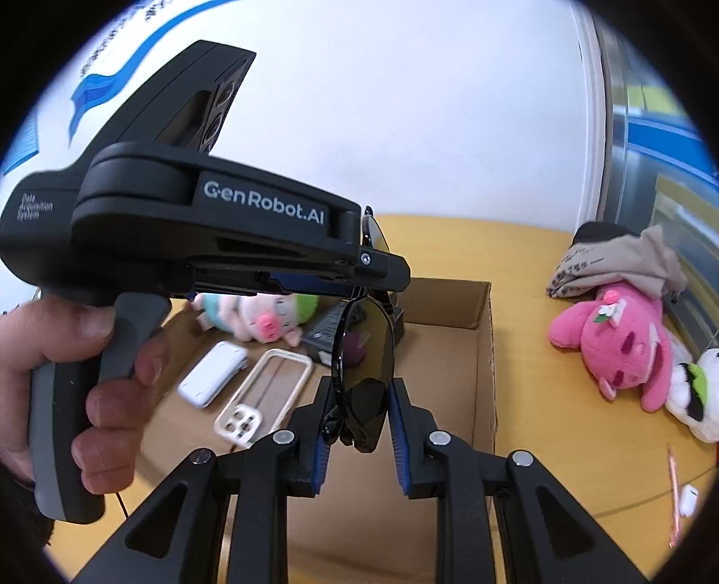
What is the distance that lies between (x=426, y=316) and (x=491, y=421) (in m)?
0.21

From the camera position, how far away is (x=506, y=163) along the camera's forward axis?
62.1cm

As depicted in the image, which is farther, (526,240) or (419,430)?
(526,240)

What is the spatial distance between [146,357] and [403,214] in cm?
83.2

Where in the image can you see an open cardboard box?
(488, 360)

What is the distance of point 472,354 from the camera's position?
13.44 inches

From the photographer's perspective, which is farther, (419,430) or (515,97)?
(515,97)

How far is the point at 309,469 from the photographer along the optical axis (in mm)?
67

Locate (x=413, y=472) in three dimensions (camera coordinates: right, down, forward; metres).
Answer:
(0.014, 0.045, 0.066)

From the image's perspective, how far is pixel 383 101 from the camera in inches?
23.63

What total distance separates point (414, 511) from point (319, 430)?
0.641 feet

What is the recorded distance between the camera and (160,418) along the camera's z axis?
290mm

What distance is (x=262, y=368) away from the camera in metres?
0.36

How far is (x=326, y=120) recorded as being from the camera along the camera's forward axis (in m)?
0.67

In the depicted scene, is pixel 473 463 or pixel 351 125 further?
pixel 351 125

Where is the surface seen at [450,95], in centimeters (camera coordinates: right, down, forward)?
(24.0, -57.9, 54.3)

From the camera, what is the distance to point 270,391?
32.6 centimetres

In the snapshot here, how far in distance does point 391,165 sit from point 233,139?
1.867 ft
